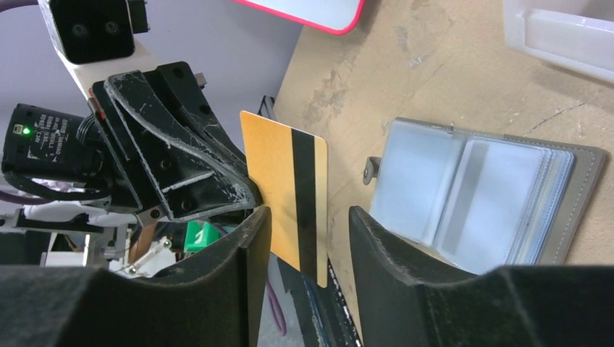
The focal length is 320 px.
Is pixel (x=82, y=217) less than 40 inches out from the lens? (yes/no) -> Yes
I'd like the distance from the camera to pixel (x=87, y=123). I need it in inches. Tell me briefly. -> Approximately 9.7 inches.
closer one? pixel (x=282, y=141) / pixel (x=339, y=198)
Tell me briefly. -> Pixel (x=282, y=141) is the nearer one.
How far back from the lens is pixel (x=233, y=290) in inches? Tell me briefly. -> Roughly 2.8 inches.
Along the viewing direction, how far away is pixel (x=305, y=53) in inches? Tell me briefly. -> 21.6 inches from the camera.
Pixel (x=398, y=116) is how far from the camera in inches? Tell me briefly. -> Looks like 12.6 inches.
